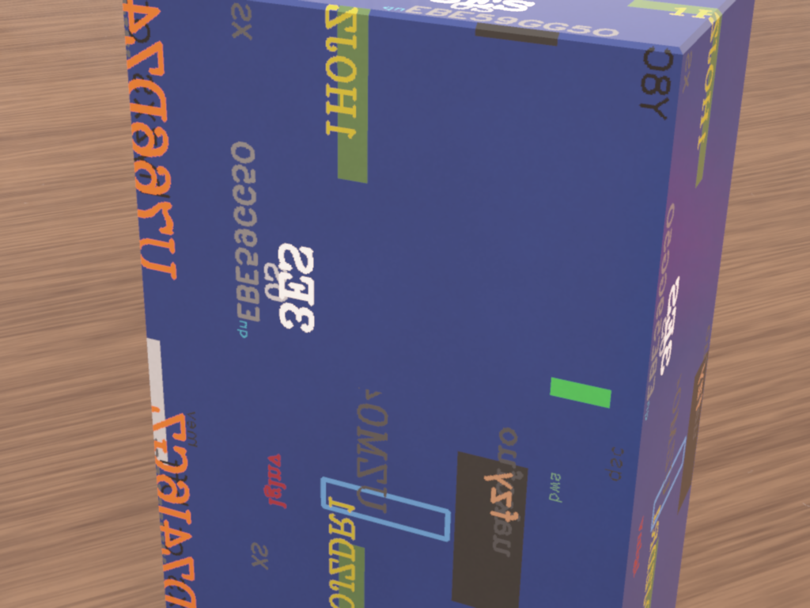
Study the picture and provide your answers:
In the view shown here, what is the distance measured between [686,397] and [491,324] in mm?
54

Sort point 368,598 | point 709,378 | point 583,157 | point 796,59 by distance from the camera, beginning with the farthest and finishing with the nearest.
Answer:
point 796,59 > point 709,378 > point 368,598 > point 583,157

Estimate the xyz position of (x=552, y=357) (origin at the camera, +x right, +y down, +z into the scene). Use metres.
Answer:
(0.024, 0.009, 0.216)

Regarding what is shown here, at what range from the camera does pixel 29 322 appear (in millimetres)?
474

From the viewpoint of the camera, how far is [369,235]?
221 mm

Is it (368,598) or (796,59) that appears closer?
(368,598)

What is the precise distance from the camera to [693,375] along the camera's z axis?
0.255m

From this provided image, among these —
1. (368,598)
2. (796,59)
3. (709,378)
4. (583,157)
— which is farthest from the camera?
(796,59)

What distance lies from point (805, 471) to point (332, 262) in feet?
0.725

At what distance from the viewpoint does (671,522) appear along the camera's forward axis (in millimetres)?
266

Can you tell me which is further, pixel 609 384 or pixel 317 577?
pixel 317 577

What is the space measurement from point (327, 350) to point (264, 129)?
0.040 m

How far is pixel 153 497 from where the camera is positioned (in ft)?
1.238

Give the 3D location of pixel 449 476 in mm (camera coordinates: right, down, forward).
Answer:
(8, 30, 234)

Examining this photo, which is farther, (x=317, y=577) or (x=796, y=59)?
(x=796, y=59)

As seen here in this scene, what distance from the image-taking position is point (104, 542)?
358mm

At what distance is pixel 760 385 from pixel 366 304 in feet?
0.819

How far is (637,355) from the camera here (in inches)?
8.26

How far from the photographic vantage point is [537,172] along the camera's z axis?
0.205 meters

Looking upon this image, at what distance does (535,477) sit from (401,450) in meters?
0.025

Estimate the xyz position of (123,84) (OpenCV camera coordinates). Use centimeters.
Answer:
(-15.4, -12.0, 73.7)

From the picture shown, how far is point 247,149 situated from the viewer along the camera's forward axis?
0.224m

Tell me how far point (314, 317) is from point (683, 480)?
86mm
